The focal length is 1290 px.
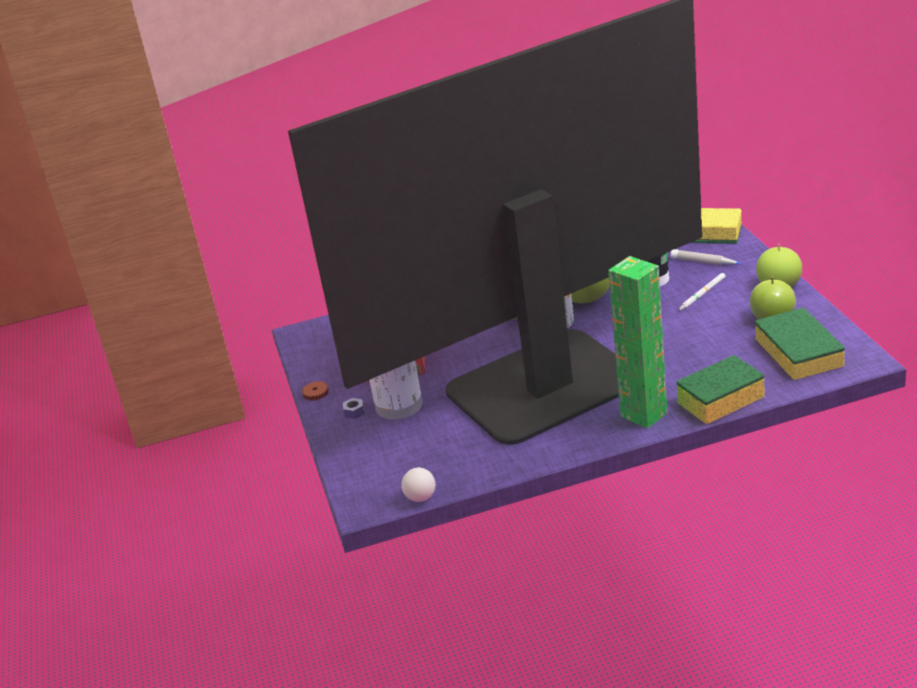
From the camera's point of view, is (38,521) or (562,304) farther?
(38,521)

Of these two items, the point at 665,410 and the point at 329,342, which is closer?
the point at 665,410

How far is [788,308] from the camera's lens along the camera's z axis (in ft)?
5.63

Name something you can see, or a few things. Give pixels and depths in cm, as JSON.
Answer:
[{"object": "box", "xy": [638, 340], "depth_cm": 152.3}]

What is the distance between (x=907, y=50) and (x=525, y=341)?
338.1cm

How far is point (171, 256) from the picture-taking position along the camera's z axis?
2.87 m

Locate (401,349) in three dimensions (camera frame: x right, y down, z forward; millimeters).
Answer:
(-68, 6, 1546)

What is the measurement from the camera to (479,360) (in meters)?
1.77

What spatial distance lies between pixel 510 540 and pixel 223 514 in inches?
25.64

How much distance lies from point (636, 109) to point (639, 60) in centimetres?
6.0

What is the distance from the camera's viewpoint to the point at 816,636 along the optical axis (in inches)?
90.71

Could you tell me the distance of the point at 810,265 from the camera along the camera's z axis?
337.4 cm

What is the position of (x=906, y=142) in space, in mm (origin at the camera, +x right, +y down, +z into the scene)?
(1345, -604, 3893)

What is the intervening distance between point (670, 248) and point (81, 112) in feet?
4.80

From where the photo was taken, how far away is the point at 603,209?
5.298ft

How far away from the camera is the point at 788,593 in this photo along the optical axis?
240.1cm

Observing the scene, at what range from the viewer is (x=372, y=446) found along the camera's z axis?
5.362 ft
